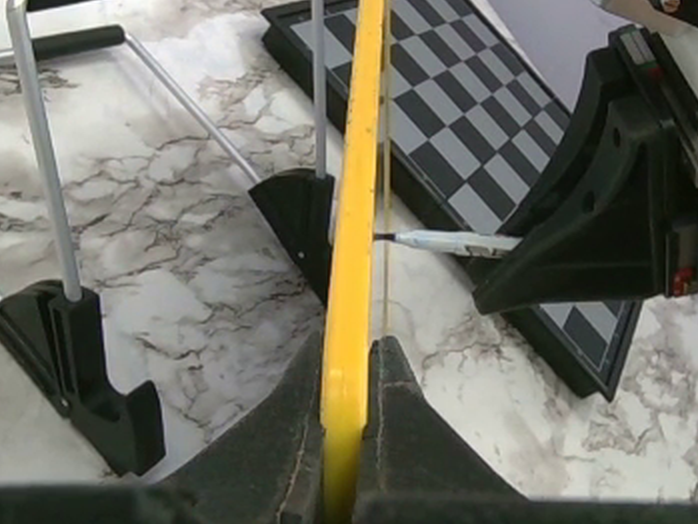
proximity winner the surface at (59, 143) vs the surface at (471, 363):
the surface at (59, 143)
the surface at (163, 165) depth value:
371 millimeters
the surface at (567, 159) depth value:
320 millimeters
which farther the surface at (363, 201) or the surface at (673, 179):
the surface at (673, 179)
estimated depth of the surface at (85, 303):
248 millimeters
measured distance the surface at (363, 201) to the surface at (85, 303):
150 millimeters
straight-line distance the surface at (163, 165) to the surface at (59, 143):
49 millimeters
